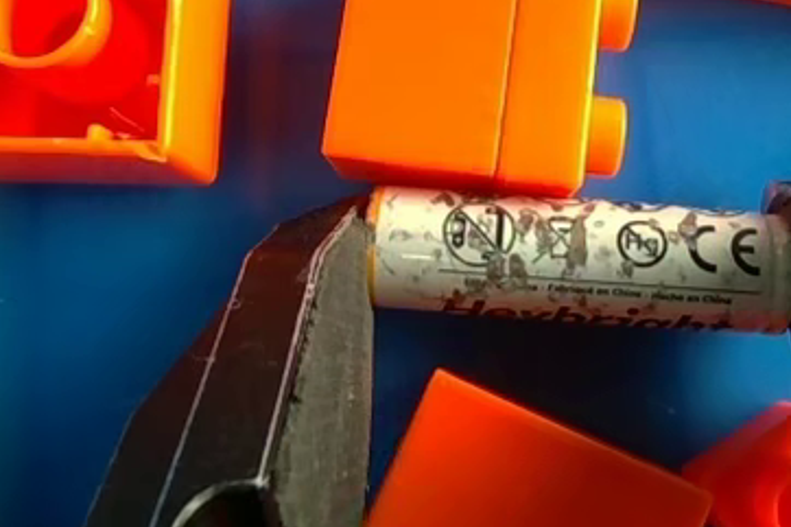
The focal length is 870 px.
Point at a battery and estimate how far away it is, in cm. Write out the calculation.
Position in the image: (577, 261)
Edge pixels: (576, 318), (583, 200)
Span in the image = sqrt((583 - 576)^2 + (318 - 200)^2) = 118 px
Physical span ≈ 1.3 cm
Distance = focal length * physical span / span in the image = 870 * 1.3 / 118 = 9.6 cm
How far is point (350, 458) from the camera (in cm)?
8.5
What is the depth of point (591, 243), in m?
0.095
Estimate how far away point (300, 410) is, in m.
0.067
